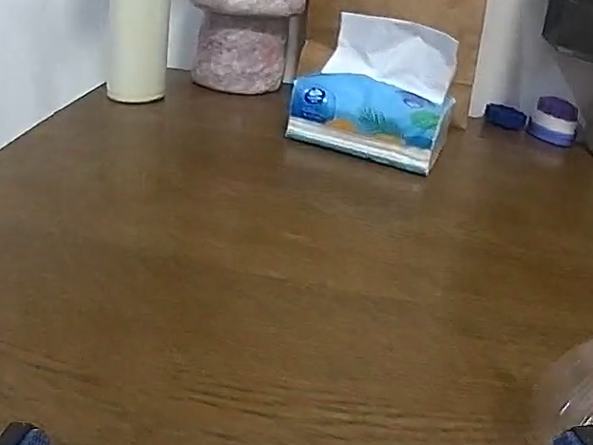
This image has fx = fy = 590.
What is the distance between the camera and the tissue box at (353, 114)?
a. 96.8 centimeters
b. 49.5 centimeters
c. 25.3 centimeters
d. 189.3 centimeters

b

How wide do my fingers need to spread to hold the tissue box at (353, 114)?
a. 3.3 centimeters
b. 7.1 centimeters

b

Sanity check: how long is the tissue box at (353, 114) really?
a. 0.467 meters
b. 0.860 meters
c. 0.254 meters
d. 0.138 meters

d

